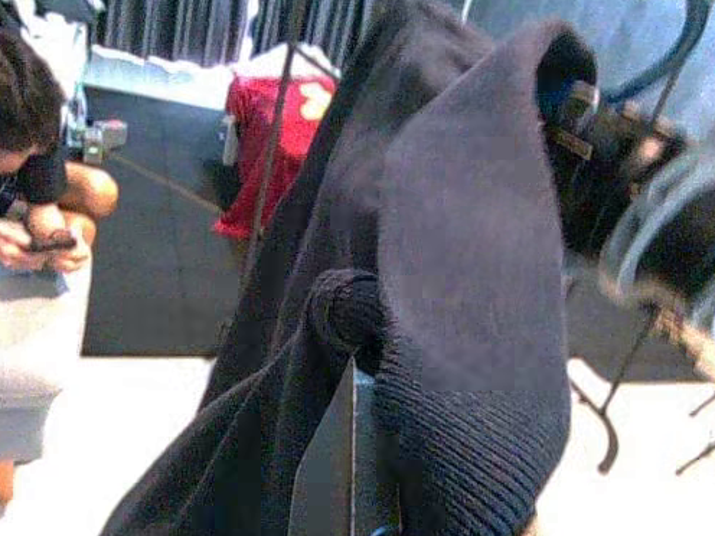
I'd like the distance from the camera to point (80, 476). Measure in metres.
1.084 metres
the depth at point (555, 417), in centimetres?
8.2 centimetres
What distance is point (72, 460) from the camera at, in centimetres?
110.4 centimetres
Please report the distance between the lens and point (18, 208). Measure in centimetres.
117.2 centimetres
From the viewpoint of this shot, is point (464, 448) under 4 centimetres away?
no
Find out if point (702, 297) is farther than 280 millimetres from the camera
no
